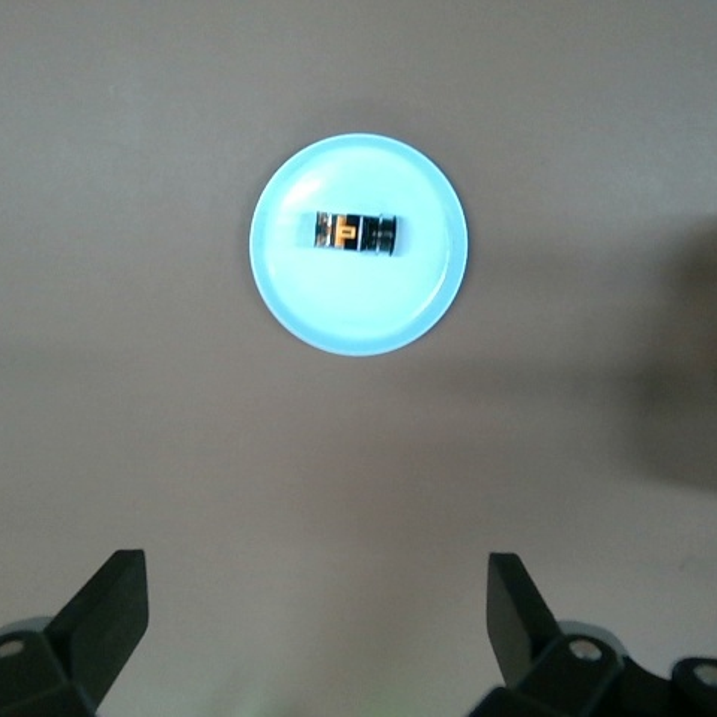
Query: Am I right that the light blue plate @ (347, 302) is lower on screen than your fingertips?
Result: no
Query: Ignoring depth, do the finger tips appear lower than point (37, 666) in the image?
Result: no
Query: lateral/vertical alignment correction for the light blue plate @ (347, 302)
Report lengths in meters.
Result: right 0.003, then up 0.087
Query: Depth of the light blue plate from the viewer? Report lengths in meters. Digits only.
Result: 0.520
